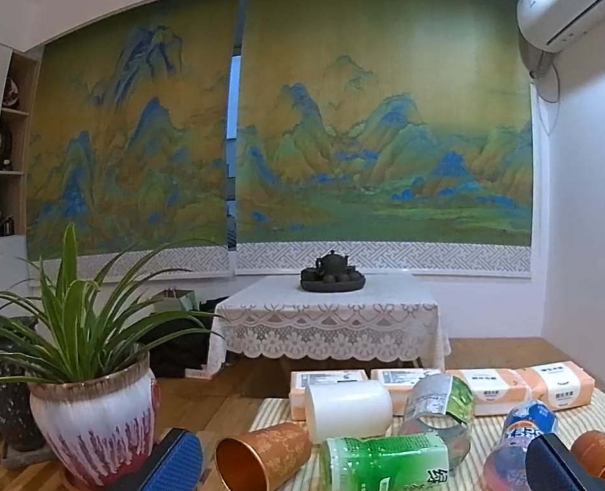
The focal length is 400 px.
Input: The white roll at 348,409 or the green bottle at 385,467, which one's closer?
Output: the green bottle
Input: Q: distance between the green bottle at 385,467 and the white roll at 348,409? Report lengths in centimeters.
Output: 11.7 centimeters
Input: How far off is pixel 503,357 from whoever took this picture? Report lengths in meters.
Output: 1.537 meters
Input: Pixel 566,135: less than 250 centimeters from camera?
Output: yes
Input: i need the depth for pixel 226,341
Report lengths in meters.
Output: 1.282 meters
